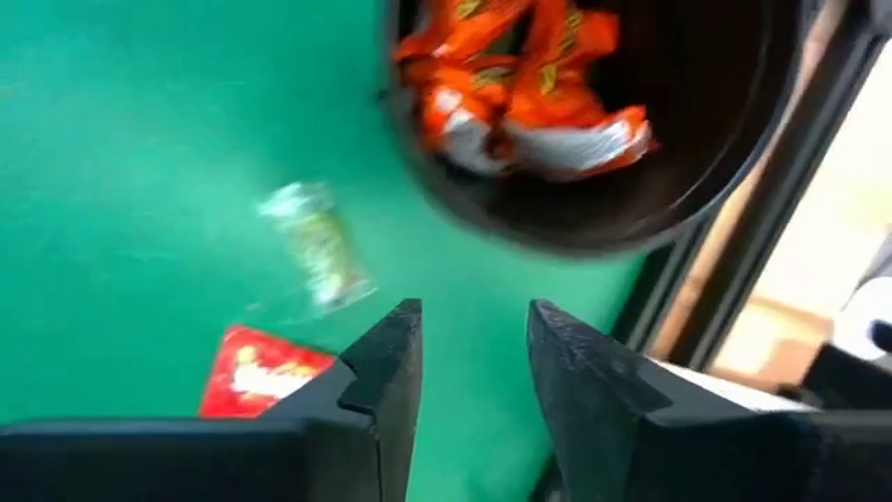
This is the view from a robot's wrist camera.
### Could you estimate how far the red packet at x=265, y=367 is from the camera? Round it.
About 26 cm

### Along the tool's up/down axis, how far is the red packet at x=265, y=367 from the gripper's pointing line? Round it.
Down 10 cm

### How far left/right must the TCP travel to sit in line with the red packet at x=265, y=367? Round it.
Left 11 cm

